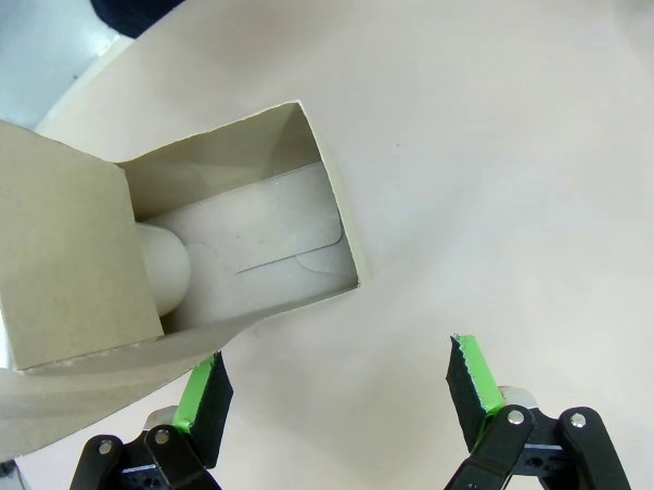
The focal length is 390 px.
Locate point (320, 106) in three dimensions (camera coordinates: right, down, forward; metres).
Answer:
(-0.004, -0.093, 0.254)

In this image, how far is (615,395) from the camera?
20.4 centimetres

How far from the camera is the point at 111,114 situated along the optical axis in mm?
283

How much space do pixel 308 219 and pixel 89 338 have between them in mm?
156

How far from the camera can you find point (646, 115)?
21.6 centimetres

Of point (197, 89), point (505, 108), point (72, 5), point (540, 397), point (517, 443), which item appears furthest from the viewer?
point (72, 5)

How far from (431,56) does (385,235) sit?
0.130 meters

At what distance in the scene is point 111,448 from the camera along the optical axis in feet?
0.272

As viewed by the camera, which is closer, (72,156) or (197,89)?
(72,156)

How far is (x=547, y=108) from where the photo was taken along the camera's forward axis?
0.230 meters

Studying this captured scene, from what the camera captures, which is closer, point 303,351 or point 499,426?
point 499,426

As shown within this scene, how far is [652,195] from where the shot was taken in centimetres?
21.1

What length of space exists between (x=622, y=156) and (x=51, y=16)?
244.7 cm

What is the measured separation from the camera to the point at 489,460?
2.91 inches

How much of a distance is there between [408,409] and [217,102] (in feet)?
0.812

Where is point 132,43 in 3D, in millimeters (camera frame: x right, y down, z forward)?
(-172, -179, 288)

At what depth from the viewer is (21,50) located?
151.1 cm

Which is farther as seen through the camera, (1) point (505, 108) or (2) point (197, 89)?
(2) point (197, 89)

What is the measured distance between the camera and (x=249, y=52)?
26.7 cm

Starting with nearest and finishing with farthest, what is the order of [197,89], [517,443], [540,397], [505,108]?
[517,443] < [540,397] < [505,108] < [197,89]

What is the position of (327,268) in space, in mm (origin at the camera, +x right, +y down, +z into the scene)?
(0, 14, 244)

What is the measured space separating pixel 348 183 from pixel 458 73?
110 mm

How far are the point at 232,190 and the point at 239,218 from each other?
0.020 meters
